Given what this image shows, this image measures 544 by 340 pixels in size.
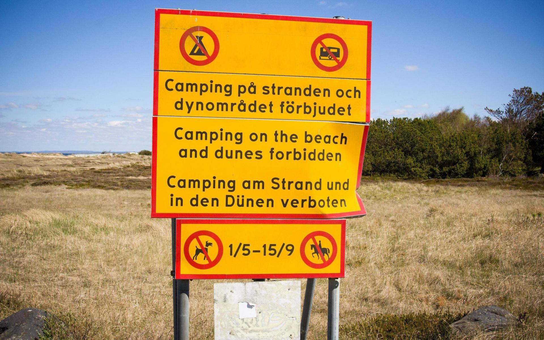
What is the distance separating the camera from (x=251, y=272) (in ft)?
8.26

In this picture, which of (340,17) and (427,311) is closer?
(340,17)

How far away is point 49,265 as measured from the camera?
6.81 metres

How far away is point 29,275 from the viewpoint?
20.3 feet

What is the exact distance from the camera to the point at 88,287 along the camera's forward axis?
5.66 metres

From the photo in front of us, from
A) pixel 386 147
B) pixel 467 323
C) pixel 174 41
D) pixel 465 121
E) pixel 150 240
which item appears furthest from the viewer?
pixel 465 121

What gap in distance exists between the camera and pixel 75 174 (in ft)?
138

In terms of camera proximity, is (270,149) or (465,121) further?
(465,121)

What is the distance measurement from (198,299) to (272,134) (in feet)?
11.6

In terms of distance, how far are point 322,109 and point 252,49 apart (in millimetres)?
631

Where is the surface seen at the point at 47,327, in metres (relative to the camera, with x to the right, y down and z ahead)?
(-2.04, 1.43, 3.31)

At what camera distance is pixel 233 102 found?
2.49 metres

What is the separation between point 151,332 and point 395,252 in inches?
234

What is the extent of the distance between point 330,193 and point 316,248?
0.39 m

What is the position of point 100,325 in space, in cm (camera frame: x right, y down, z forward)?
(-180, 163, 382)

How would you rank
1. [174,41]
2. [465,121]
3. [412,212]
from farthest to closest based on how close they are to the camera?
[465,121]
[412,212]
[174,41]

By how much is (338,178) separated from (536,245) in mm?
7168

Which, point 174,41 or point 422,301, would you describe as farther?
point 422,301

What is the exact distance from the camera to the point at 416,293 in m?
5.69

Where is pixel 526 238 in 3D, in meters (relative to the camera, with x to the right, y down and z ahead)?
(5.75, 1.55, 8.23)

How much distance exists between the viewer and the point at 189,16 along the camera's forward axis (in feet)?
8.01

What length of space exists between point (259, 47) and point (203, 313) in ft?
11.0

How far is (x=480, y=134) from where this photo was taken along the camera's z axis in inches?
1921
